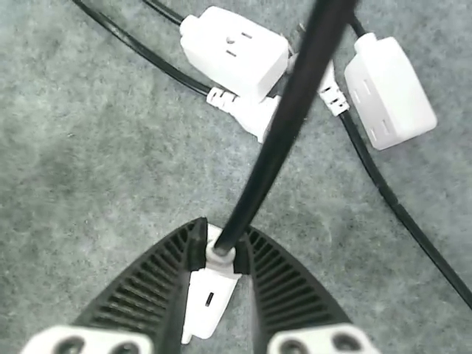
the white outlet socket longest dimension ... 5.9 centimetres.
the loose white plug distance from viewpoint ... 17.3 centimetres.
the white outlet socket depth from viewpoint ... 16.2 centimetres.
